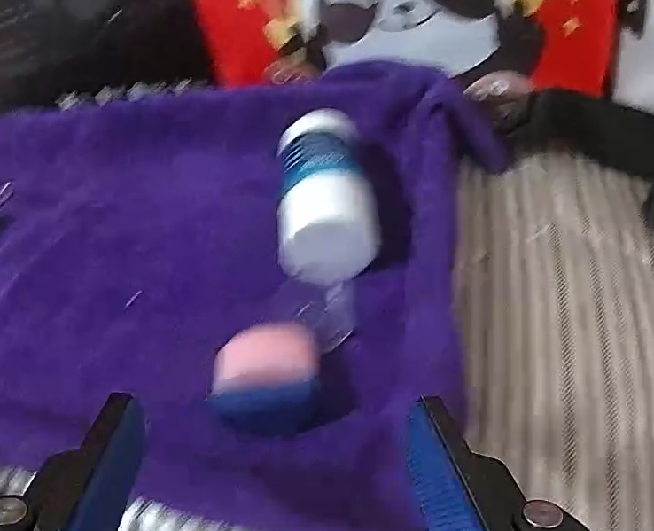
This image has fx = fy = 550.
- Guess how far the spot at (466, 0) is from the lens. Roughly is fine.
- 241 millimeters
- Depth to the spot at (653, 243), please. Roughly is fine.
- 218 millimeters
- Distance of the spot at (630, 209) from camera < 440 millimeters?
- yes
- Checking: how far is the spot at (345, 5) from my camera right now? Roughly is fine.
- 255 millimeters
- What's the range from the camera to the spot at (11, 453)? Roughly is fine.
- 160 millimeters
